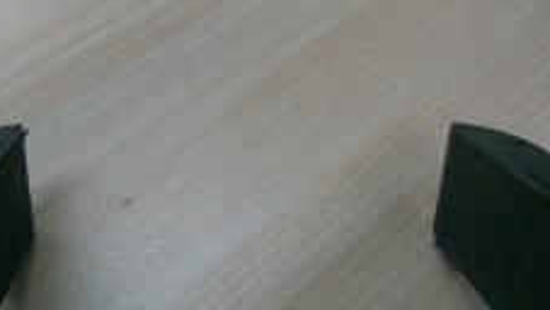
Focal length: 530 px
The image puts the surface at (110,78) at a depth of 0.118 metres.
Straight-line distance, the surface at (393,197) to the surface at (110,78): 0.068 metres.
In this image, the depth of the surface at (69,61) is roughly 0.118 metres.
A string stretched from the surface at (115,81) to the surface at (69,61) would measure 0.012 metres.
